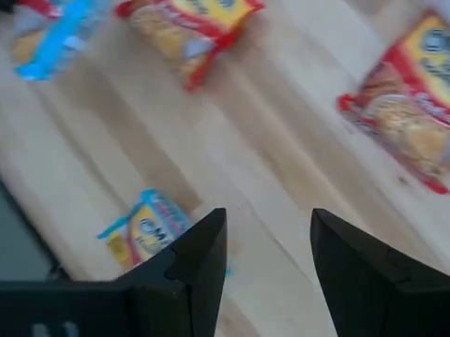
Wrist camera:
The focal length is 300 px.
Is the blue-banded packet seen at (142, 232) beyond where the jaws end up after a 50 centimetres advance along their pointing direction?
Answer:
no
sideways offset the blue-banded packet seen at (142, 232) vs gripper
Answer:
left: 12.1 centimetres
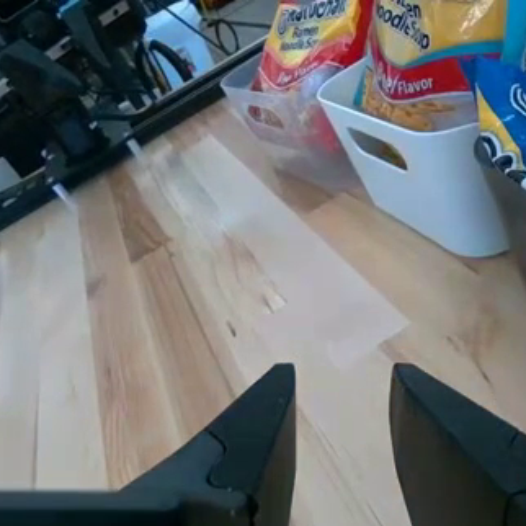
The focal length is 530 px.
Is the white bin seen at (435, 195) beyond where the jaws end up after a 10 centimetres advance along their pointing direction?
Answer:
yes
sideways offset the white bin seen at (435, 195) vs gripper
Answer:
right: 5.9 centimetres
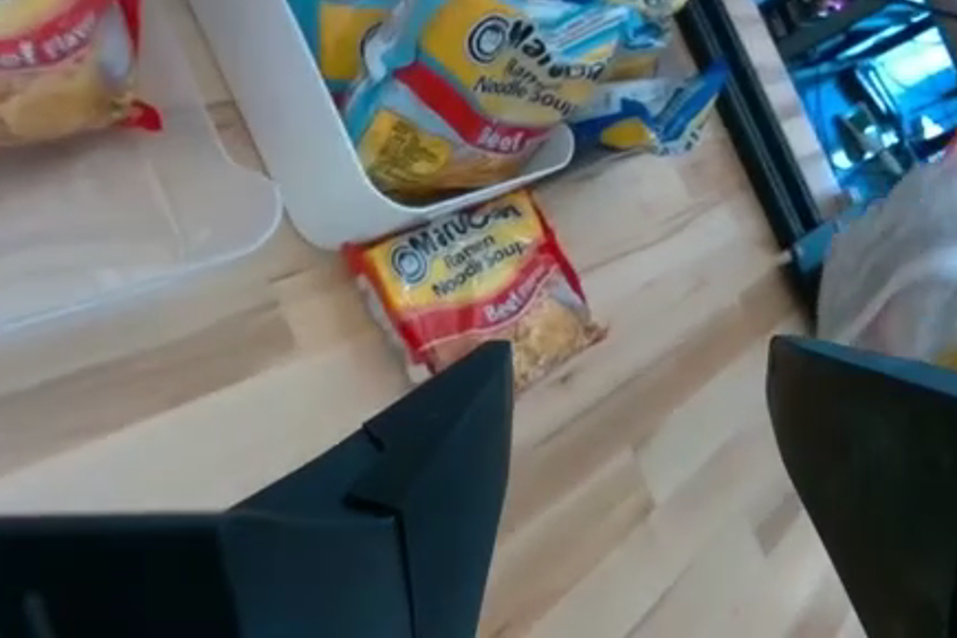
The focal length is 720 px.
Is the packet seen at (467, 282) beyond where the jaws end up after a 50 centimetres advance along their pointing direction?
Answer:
no
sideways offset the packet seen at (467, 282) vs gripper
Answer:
left: 6.8 centimetres
